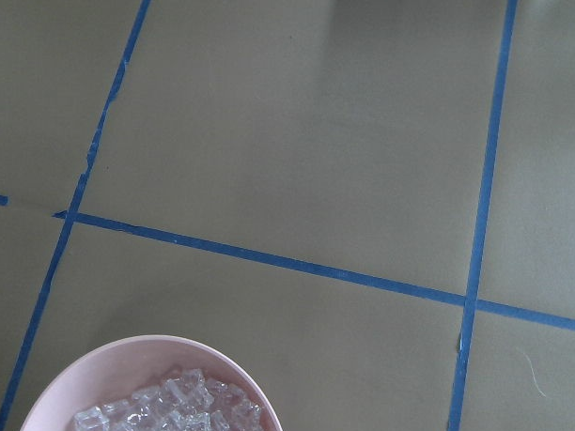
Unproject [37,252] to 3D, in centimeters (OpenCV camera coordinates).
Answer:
(-25.3, 3.7, 43.6)

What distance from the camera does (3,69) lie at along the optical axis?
0.49m

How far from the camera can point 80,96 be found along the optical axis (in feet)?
1.55

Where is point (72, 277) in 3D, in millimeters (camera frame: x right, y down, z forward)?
(-213, 62, 429)

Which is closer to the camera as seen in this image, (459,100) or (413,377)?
(413,377)

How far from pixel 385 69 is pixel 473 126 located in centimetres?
10.8

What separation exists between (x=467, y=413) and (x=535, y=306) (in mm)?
117

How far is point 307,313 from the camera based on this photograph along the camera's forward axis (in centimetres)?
41.1

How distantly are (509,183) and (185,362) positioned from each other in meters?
0.35

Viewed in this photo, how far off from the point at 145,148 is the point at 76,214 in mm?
97

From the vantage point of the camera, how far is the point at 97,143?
18.10 inches

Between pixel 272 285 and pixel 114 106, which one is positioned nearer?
pixel 272 285

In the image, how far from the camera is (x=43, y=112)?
0.47 metres

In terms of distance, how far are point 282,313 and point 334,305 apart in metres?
0.05

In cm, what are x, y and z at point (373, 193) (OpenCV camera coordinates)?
(8.6, -2.2, 43.4)

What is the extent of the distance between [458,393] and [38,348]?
39.5cm

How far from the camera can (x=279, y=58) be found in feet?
1.55

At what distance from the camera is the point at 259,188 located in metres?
0.44

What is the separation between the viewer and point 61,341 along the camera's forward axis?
0.41m

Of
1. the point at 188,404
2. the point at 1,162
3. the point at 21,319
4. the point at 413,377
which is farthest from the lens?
the point at 1,162

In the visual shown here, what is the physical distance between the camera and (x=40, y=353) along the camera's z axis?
41.3cm

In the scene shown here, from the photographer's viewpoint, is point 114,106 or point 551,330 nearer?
point 551,330

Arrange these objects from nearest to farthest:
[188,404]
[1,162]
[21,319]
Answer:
1. [188,404]
2. [21,319]
3. [1,162]
